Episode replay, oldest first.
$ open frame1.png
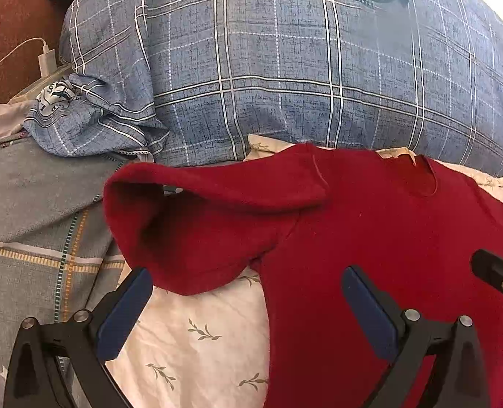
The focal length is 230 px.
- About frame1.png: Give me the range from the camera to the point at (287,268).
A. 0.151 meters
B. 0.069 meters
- A
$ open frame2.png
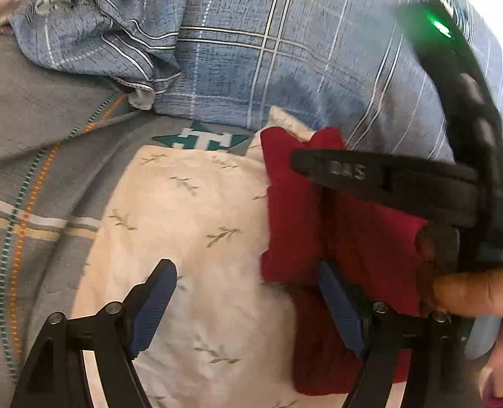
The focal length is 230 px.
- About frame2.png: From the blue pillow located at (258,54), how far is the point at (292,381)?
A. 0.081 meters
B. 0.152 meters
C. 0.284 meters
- C
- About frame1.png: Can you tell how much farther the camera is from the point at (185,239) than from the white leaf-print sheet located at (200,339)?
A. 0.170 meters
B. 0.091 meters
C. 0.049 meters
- C
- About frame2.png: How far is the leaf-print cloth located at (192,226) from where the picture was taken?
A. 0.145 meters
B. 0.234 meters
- A
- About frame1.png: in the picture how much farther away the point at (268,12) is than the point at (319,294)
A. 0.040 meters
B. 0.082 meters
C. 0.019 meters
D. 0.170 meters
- B
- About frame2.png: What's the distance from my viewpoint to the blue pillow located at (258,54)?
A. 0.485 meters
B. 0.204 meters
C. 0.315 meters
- B
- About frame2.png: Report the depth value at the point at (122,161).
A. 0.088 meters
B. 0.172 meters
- B
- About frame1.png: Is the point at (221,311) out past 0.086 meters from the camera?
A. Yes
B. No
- A
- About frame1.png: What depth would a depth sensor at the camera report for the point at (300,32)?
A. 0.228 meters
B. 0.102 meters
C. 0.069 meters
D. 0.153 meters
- A
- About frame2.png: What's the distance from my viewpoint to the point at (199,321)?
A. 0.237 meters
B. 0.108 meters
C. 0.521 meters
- B
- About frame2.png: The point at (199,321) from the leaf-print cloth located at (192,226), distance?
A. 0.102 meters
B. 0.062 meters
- B
